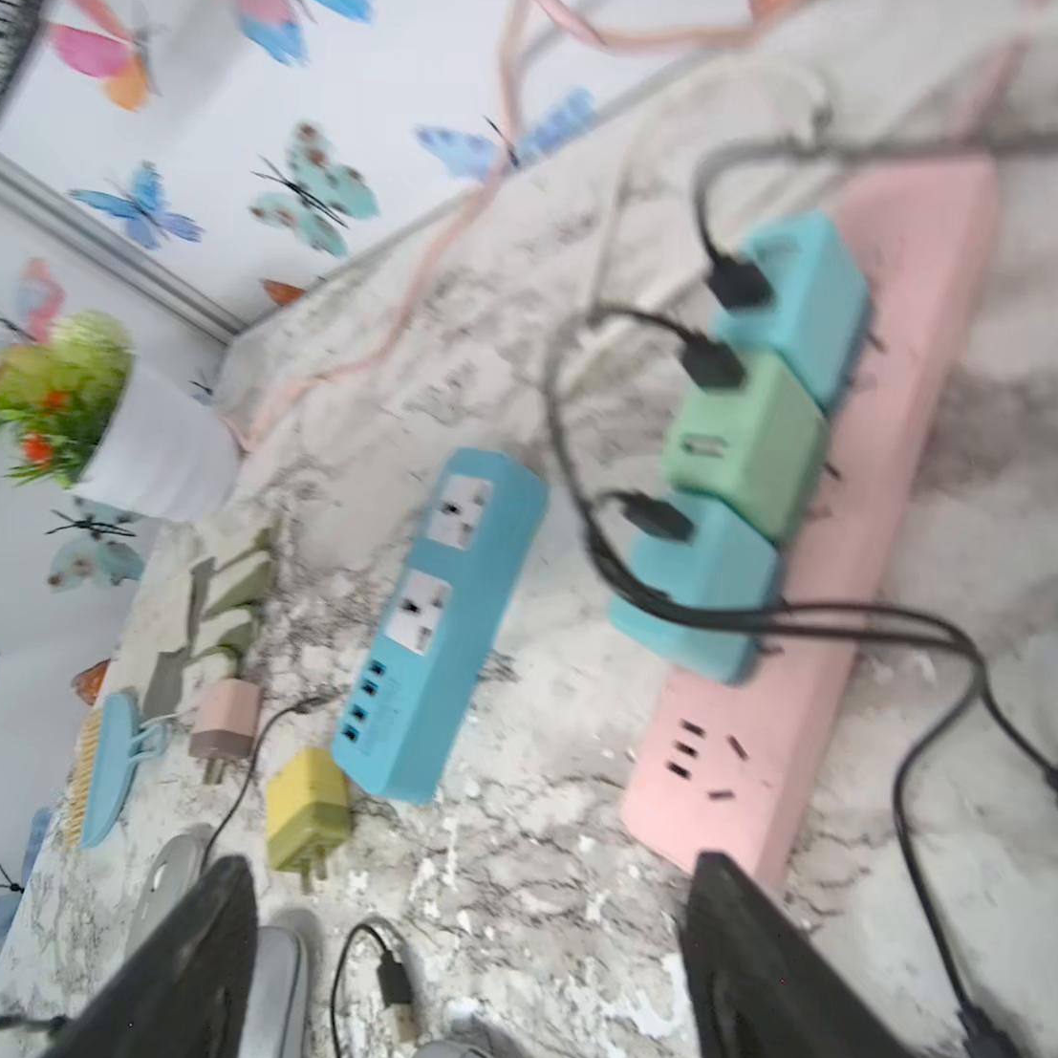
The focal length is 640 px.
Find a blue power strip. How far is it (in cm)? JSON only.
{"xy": [412, 691], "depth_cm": 28.8}
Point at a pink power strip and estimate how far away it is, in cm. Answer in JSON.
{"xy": [730, 755], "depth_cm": 18.6}
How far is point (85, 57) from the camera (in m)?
0.516
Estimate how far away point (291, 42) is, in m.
0.456
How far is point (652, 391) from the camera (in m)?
0.292
